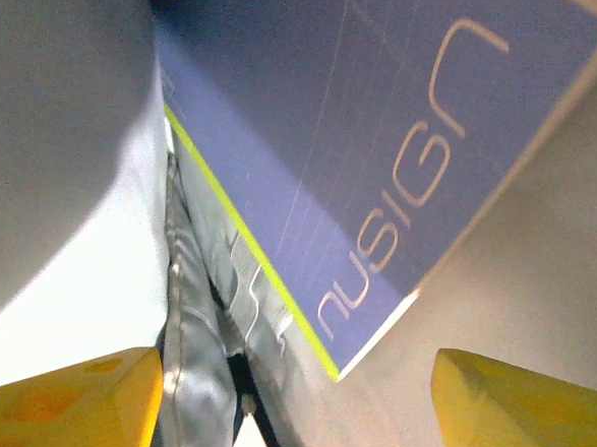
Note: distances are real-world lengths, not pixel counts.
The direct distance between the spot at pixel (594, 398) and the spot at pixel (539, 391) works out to 8 millimetres.
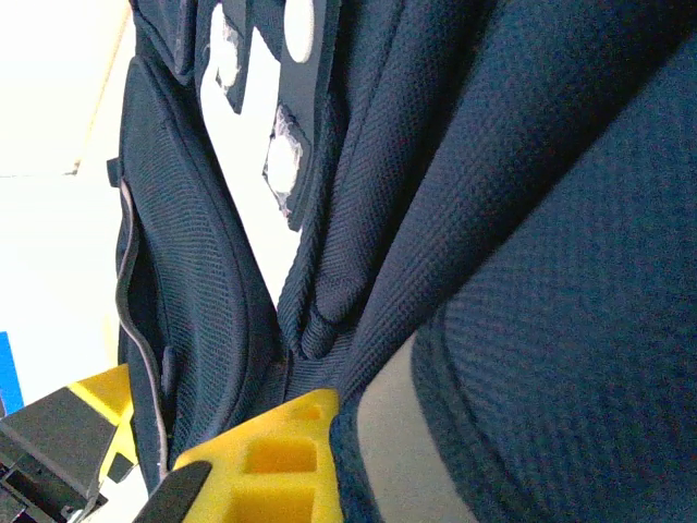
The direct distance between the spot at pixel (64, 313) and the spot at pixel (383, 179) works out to 760 millimetres.
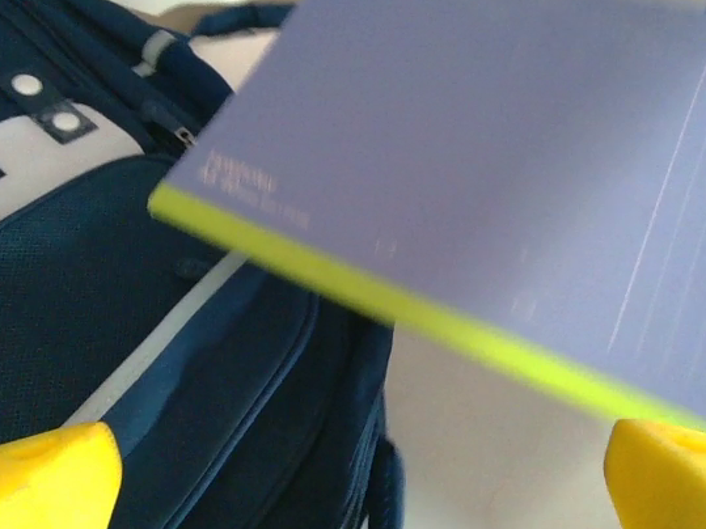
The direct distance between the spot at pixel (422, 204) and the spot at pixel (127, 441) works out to 158 millimetres.
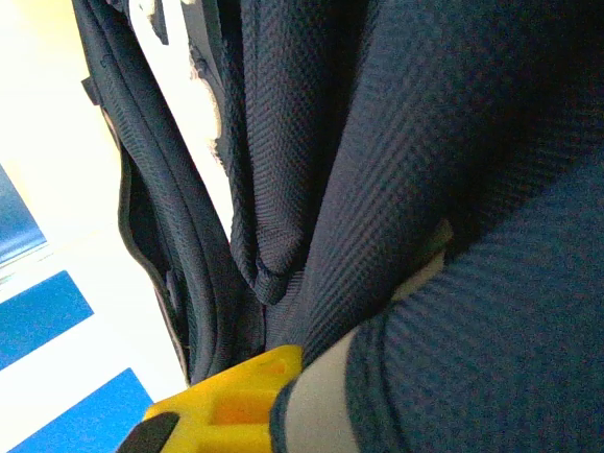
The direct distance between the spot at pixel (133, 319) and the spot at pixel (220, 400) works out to 720 millimetres.
